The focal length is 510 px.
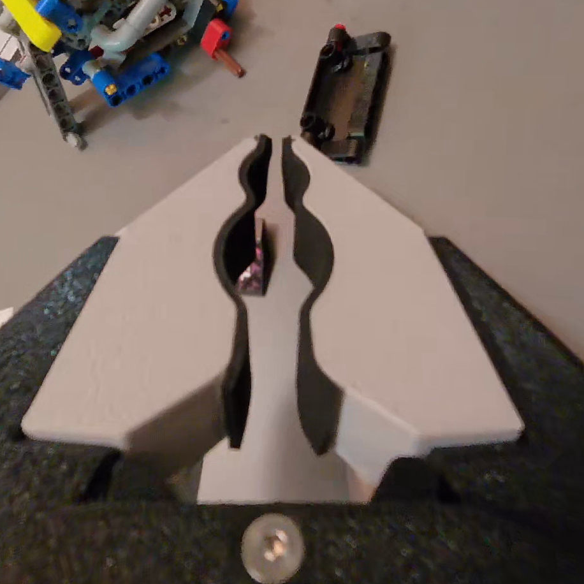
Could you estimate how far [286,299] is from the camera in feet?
0.603

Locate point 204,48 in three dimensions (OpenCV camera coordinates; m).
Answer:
(-0.038, -0.108, 0.208)

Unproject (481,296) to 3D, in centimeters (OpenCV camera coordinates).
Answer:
(3.1, 0.0, 8.6)

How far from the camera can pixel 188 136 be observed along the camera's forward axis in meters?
0.208

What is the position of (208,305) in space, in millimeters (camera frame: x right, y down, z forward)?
(-13, 1, 84)

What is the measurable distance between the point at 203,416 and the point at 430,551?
31 millimetres

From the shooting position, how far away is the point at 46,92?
19.3 cm

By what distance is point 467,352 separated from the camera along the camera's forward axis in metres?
0.079

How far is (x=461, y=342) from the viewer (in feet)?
0.262

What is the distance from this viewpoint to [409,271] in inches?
3.57

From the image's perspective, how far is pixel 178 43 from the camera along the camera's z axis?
211 millimetres

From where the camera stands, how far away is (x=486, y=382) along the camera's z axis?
0.246 ft

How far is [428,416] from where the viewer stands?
7.1 centimetres
